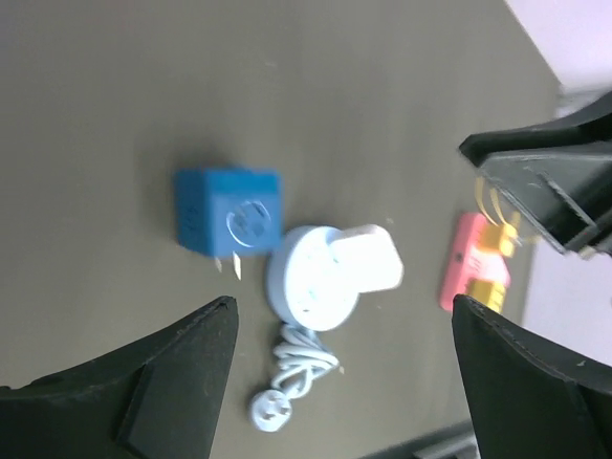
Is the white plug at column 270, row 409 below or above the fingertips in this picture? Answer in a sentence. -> The white plug at column 270, row 409 appears below the fingertips in the picture.
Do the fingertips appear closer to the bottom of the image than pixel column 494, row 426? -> No.
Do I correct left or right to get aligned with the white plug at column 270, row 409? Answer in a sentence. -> With respect to the fingers, the white plug at column 270, row 409 is located on the left.
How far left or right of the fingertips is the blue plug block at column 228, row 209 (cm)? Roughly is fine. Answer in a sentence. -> With respect to the gripper tips, the lateral displacement of the blue plug block at column 228, row 209 is 8 cm left.
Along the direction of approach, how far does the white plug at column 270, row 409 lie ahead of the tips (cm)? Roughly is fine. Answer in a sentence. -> The axial distance from the jaws to the white plug at column 270, row 409 is 5 cm.
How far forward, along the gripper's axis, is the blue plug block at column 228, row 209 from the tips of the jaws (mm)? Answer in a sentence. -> The fingertips would come level with the blue plug block at column 228, row 209 after a forward move of 118 mm.
